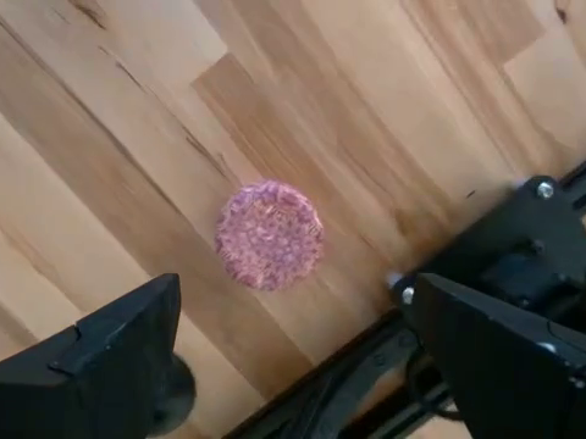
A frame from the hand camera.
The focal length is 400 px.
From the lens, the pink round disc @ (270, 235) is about 23 centimetres away.
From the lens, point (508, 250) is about 26 centimetres away.
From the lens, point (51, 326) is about 27 centimetres away.
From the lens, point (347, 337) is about 30 centimetres away.
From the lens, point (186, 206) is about 26 centimetres away.
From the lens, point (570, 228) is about 28 centimetres away.
